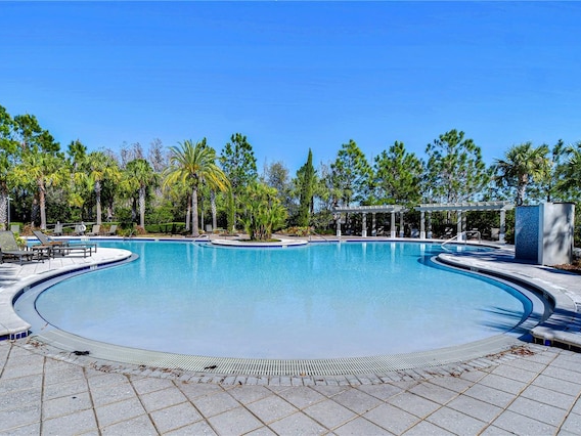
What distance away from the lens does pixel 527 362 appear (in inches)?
132

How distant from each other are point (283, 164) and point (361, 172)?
9.33m

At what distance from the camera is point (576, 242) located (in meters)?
14.1

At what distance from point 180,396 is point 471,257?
12341 mm

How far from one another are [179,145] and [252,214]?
7.78 metres

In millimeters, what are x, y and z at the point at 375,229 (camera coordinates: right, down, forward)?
(6579, 897, 26163)

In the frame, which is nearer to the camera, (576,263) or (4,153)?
(576,263)

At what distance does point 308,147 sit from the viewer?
28.9 m

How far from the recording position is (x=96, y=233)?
22.7 m

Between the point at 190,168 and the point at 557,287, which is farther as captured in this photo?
the point at 190,168

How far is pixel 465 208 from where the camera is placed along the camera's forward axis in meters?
21.1

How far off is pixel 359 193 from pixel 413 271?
789 inches

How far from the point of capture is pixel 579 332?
4.15 meters

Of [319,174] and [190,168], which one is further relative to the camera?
[319,174]

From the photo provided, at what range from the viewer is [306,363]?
3.40 meters

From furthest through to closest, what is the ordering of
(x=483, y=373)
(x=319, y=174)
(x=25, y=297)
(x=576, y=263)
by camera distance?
(x=319, y=174), (x=576, y=263), (x=25, y=297), (x=483, y=373)

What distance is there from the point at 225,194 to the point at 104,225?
10598mm

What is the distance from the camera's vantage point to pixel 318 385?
2823mm

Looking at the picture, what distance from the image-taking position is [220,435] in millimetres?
2055

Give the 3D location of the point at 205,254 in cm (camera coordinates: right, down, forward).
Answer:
(-373, 158, 1444)

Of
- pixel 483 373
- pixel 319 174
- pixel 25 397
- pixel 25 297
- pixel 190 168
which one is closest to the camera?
pixel 25 397

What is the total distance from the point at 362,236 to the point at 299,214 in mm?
6297

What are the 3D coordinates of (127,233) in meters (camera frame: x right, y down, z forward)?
(-11.19, 1.08, 22.50)
